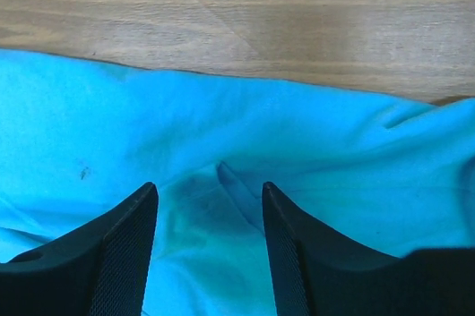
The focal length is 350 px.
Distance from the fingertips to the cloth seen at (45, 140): 4 inches.
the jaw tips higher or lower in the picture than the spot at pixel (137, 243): Higher.
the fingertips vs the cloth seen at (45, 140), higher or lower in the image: Lower.
